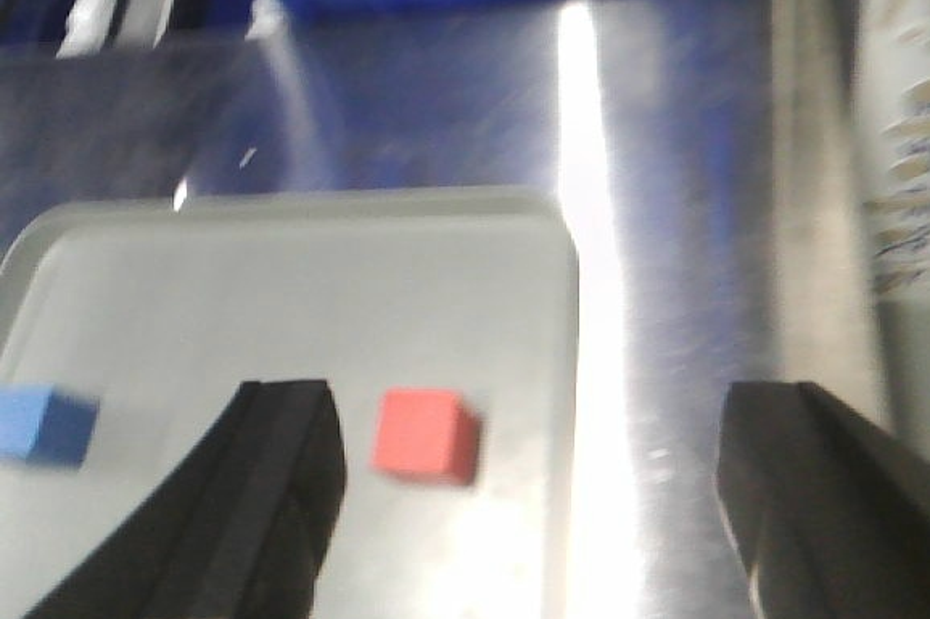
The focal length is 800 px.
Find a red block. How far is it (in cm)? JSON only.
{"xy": [427, 439], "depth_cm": 34.6}
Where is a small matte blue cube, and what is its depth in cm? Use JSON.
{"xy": [44, 423], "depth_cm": 40.2}
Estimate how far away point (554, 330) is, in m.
0.393
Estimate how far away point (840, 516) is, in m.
0.088
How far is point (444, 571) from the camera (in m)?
0.353
